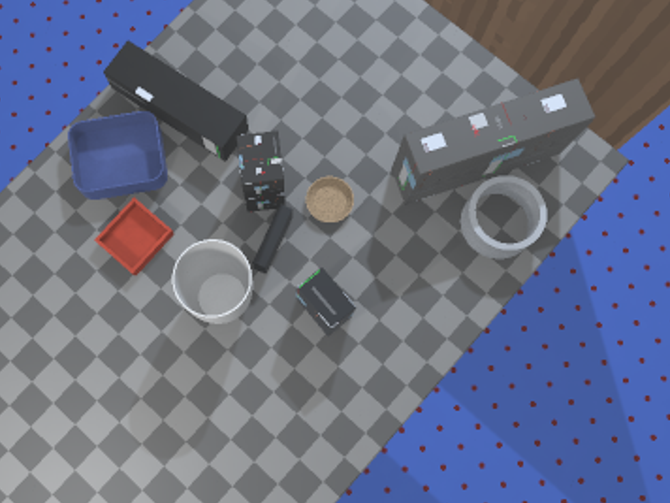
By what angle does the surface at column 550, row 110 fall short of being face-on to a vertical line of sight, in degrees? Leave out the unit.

0

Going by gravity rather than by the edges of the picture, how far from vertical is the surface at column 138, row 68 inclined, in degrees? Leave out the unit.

90

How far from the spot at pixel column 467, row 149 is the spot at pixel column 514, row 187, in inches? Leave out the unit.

4

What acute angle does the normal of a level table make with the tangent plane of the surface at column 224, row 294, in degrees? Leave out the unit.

90

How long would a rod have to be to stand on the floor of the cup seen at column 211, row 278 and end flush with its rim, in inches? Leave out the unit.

5

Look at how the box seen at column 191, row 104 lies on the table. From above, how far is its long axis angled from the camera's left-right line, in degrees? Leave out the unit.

33

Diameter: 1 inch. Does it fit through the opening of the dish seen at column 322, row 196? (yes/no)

yes

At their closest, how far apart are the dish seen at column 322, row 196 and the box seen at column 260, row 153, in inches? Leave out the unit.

1

